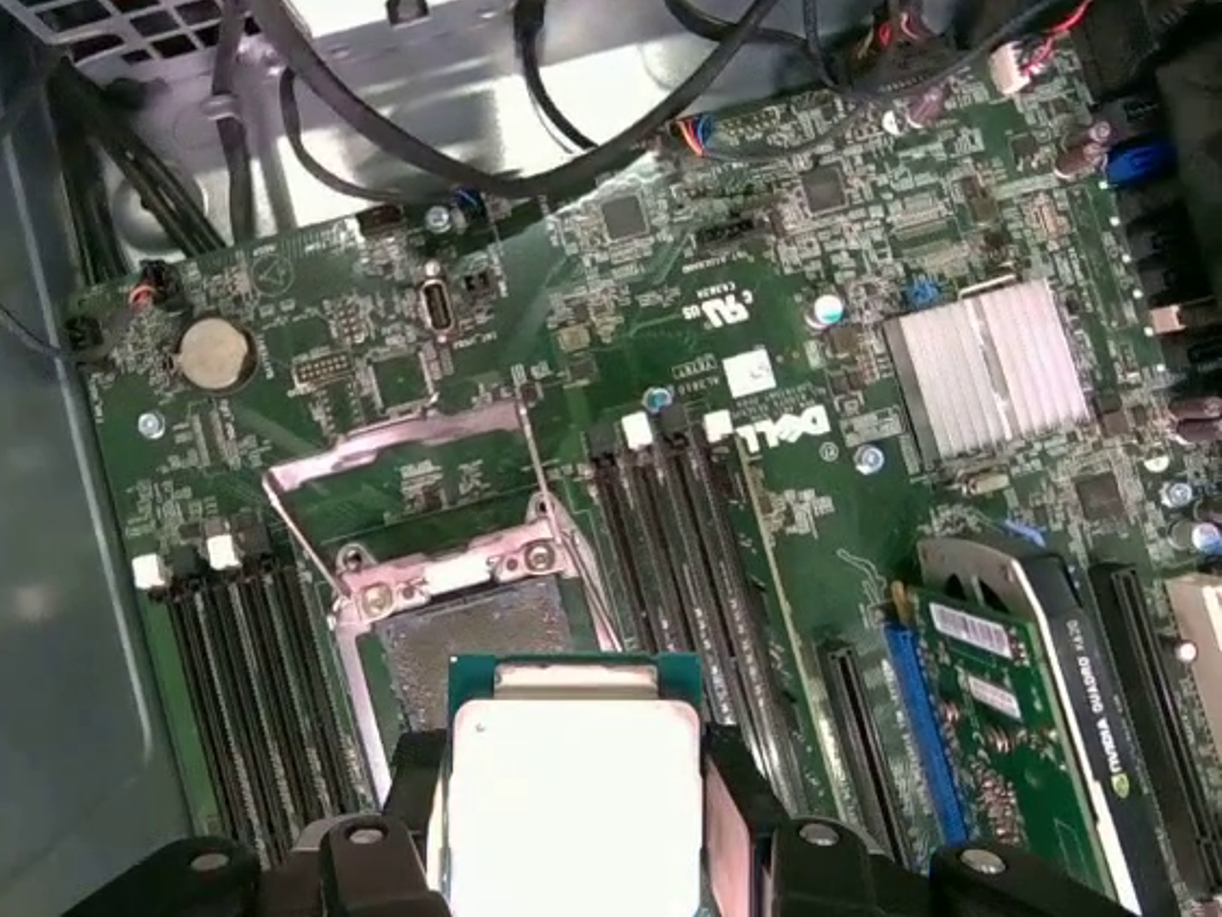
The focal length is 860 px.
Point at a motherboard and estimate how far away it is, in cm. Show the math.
Position in the image: (815, 419)
Endpoints: (161, 687), (1208, 464)
Size in pixels = sqrt((1208 - 161)**2 + (687 - 464)**2) = 1070 px
Physical size ~ 30.4 cm
Depth = focal length * physical size / size in pixels = 860 * 30.4 / 1070 = 24.4 cm
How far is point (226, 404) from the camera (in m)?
0.246
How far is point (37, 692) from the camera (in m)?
0.193
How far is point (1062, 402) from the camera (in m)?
0.235
